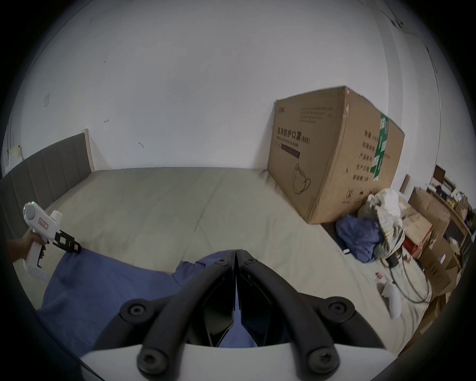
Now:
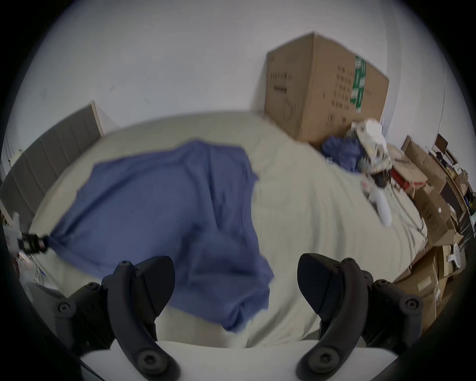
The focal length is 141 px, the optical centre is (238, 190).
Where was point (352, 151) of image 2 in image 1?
[371, 238]
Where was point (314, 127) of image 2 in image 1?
[330, 207]
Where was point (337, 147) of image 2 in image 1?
[354, 233]
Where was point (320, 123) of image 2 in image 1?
[337, 202]
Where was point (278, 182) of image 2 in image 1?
hidden
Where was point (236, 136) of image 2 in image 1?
[239, 222]
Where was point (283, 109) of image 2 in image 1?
[294, 178]
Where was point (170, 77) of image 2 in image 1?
[167, 121]
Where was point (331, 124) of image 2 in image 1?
[348, 201]
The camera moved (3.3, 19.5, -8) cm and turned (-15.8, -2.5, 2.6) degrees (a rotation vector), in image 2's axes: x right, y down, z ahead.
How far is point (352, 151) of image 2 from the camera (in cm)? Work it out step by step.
Same point in image 1: (371, 238)
Lens distortion: too large to triangulate
Depth by eye ~ 39.5 cm
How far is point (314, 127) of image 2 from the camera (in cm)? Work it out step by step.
Same point in image 1: (330, 207)
Lens distortion: too large to triangulate
Depth by eye ~ 51.2 cm
